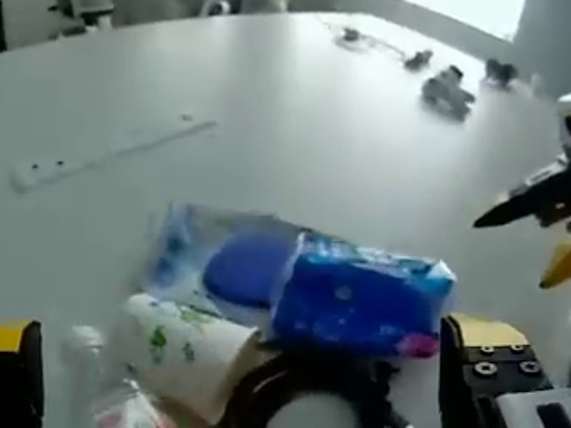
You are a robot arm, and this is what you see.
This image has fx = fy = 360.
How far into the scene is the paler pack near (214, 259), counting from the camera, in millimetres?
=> 302 millimetres
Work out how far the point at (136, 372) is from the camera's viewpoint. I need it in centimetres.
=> 18.8 centimetres
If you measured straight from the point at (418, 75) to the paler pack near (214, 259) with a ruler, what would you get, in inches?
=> 35.0 inches
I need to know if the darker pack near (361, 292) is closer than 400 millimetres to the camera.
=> yes
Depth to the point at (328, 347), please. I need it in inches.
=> 9.9 inches
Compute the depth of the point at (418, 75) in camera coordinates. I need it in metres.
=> 0.939 metres
